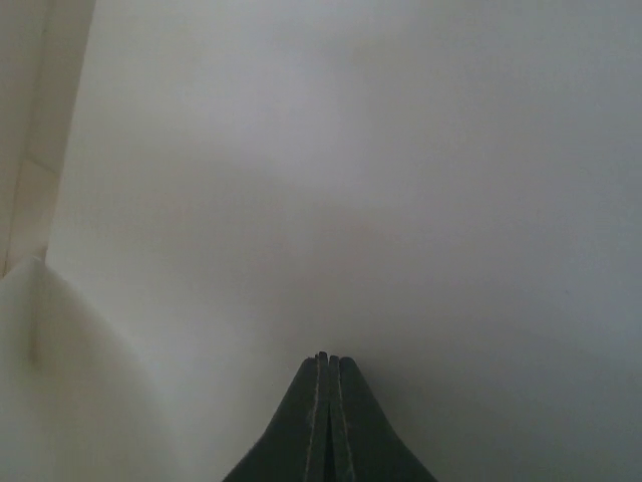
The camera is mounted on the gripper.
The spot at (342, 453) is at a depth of 55 millimetres.
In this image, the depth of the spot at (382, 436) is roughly 58 millimetres.
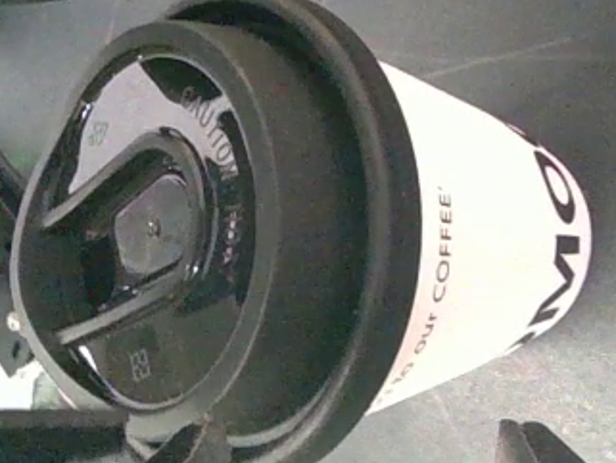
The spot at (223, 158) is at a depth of 117 millimetres.
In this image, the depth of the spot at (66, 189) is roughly 147 millimetres.
